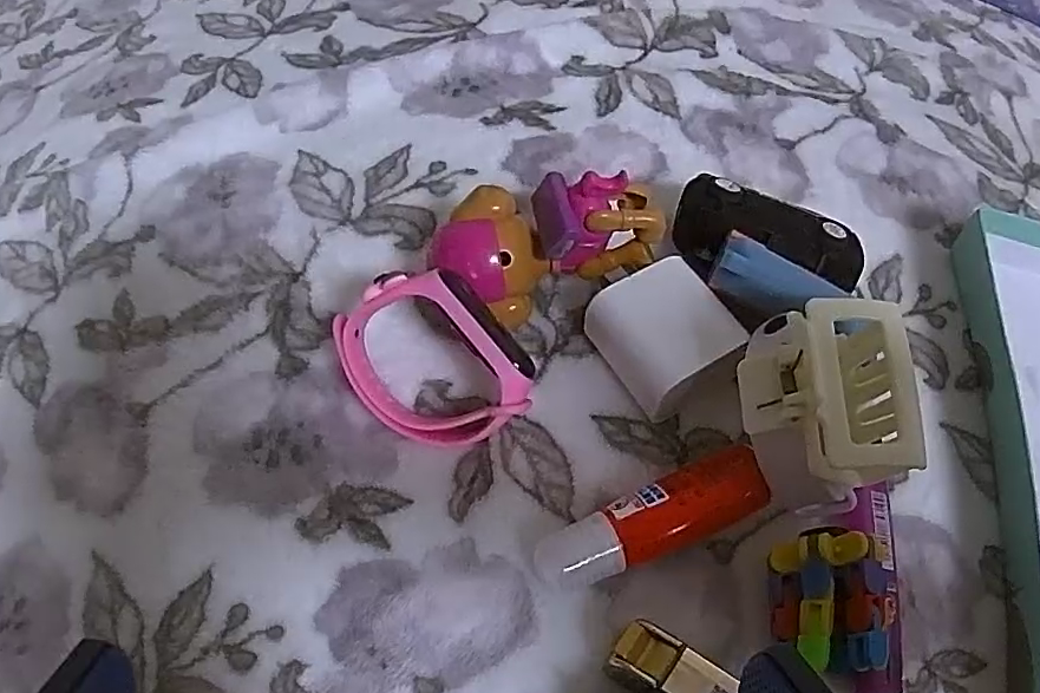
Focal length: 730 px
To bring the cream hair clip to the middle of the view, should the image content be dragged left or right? left
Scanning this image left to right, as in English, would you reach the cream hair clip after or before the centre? after
